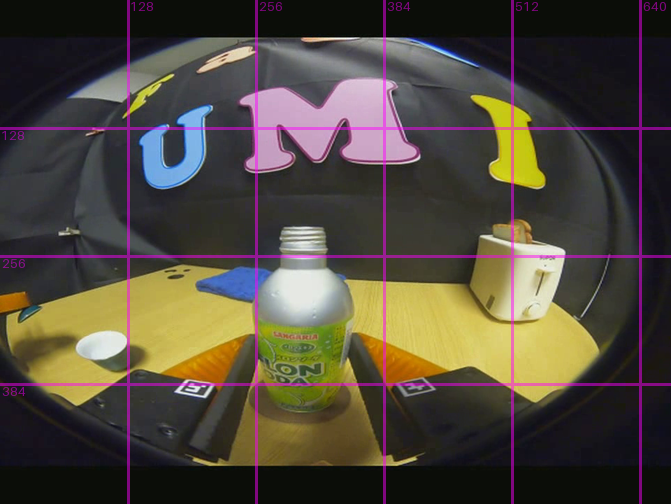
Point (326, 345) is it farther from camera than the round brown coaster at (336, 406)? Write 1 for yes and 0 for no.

0

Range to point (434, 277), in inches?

20 inches.

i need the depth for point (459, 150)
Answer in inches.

16 inches.

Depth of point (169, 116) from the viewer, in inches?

17 inches.

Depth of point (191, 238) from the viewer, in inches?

22 inches.

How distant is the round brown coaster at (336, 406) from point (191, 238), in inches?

24 inches.

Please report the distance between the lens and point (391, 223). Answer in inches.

19 inches.

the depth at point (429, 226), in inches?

19 inches.

